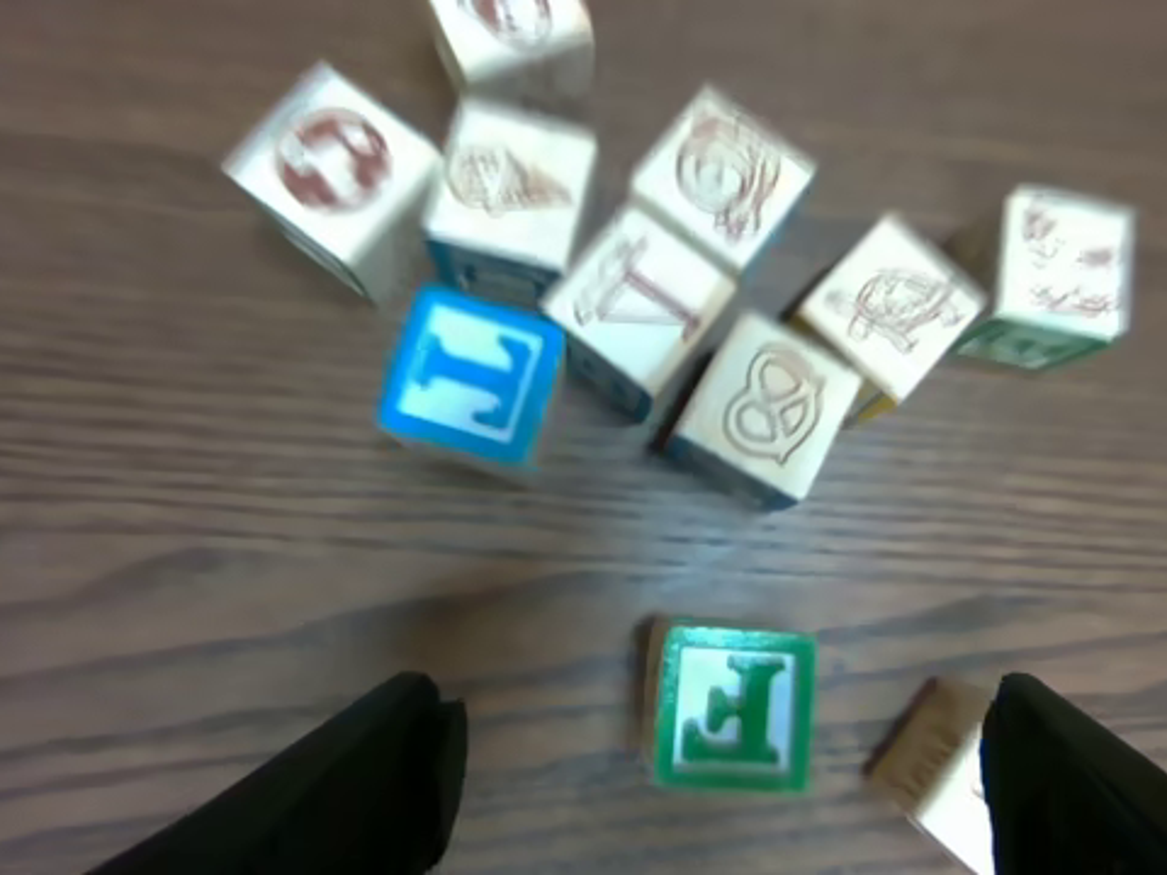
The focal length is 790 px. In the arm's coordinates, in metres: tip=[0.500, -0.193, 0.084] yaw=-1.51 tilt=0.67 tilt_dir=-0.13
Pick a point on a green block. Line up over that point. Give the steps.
Green block: pixel (733, 708)
Where the gripper would land: (640, 668)
Error right in the image ≈ 0.017 m
Error up in the image ≈ -0.007 m
Image right, in the arm's axes = (cos(yaw), sin(yaw)) = (cos(-1.51), sin(-1.51)) = (0.061, -0.998)
Image up, in the arm's axes = (-sin(yaw), cos(yaw)) = (0.998, 0.061)
Move = error right × image right + error up × image up = 0.017 × (0.061, -0.998) + (-0.007) × (0.998, 0.061) = (-0.006, -0.017) m
Goal = tip + move = (0.500, -0.193) + (-0.006, -0.017) = (0.494, -0.210) m
Length of the move = √((-0.006)² + (-0.017)²) = 0.018 m
Already lined up (within 0.02 m)? 0.018 < 0.02, so yes
